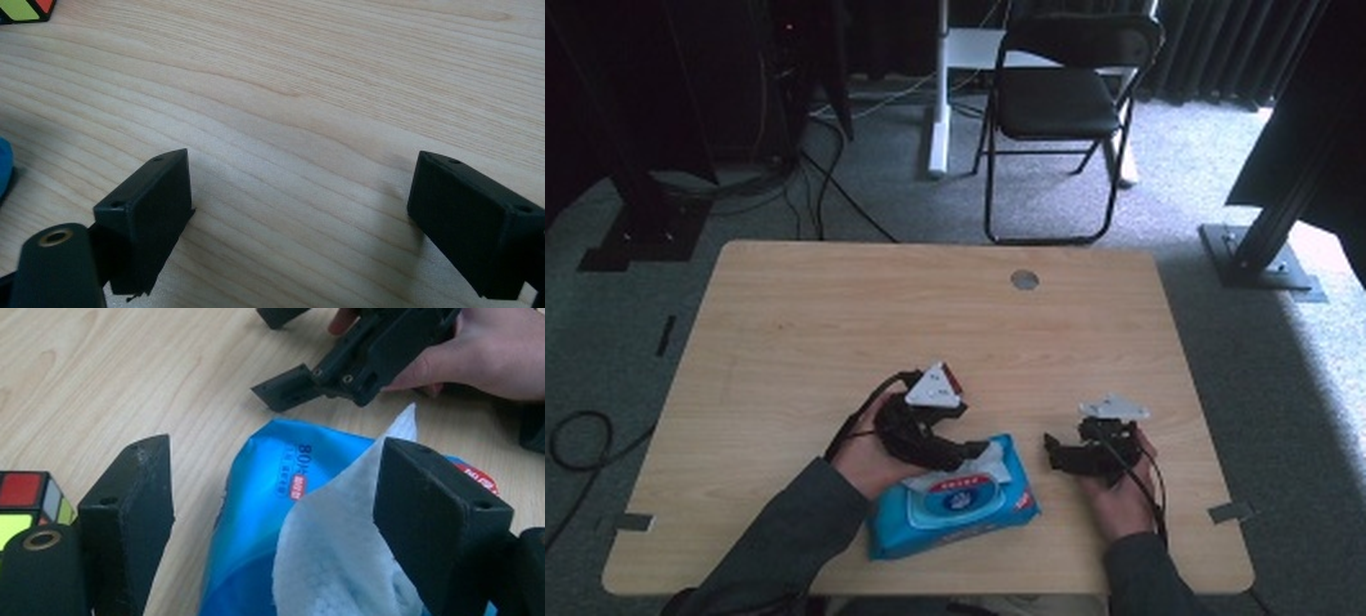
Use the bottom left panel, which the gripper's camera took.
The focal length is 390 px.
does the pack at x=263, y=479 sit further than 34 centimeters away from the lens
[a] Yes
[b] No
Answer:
[b]
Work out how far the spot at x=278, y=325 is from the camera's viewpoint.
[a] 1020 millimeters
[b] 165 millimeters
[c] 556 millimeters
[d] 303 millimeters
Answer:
[d]
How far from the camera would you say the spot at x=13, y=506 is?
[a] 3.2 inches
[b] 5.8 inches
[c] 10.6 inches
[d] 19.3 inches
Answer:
[b]
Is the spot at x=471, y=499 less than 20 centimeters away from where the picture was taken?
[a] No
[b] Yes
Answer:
[b]
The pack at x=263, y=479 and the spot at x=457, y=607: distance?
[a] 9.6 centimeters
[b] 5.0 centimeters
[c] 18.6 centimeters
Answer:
[a]
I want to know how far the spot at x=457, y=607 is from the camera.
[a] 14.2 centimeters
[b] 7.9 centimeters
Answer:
[b]
